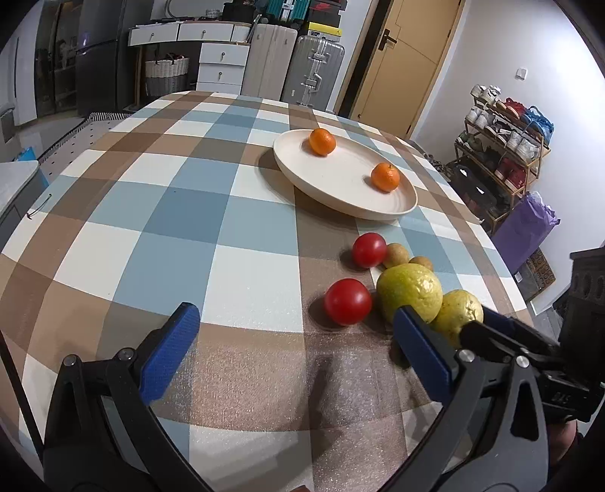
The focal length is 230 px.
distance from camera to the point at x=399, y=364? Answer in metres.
0.173 m
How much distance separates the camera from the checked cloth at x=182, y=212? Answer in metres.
0.232 m
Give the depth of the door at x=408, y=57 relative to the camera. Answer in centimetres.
196.0 cm
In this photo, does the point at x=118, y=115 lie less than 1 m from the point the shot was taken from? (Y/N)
N
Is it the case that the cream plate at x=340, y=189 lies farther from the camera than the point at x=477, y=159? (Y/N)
N
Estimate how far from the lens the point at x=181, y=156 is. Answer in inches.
12.1 in
